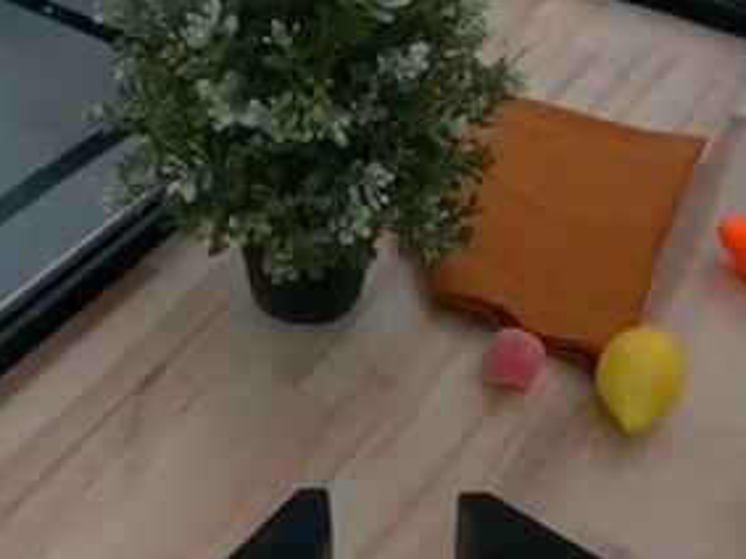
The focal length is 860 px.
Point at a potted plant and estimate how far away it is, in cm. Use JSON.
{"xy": [309, 96], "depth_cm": 33.7}
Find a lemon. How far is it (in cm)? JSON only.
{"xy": [644, 362], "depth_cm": 42.3}
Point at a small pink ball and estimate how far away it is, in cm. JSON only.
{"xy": [515, 357], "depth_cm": 44.9}
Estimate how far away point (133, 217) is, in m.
0.51
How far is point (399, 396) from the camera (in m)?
0.45
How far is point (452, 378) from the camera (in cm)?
46.2
